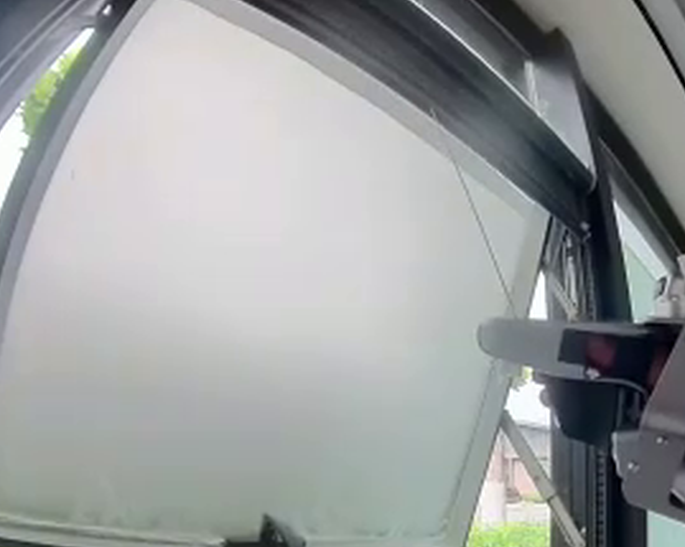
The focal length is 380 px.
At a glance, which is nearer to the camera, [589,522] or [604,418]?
[604,418]

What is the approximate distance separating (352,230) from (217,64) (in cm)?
30.8

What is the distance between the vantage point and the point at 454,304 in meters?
0.689

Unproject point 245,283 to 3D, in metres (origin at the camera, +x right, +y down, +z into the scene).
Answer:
(-0.132, 0.012, 0.541)

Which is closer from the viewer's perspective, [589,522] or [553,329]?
[553,329]

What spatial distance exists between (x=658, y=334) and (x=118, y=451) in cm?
57.2

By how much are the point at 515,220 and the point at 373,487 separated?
0.611 meters

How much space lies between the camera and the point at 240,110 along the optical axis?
1.825 ft

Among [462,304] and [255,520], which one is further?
[462,304]

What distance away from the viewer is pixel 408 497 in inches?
23.91

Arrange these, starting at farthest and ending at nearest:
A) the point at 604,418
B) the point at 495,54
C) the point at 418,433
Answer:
the point at 495,54 → the point at 418,433 → the point at 604,418

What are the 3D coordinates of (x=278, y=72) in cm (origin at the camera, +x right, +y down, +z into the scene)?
(-10.1, -29.9, 58.3)

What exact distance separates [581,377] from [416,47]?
0.554 m

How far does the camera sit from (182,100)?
0.523m

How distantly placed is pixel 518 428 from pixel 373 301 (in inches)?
14.46

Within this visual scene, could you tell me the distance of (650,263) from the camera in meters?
1.314

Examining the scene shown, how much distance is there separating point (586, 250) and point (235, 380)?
65.2 centimetres

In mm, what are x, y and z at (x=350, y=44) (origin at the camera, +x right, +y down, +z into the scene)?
(-1, -353, 588)

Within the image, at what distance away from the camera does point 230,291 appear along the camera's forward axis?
0.531 meters

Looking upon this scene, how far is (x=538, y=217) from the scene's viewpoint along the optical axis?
76.7 centimetres

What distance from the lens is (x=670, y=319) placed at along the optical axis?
14.3cm

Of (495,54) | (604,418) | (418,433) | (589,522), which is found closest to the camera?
(604,418)

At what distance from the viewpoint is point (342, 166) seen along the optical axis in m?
0.616
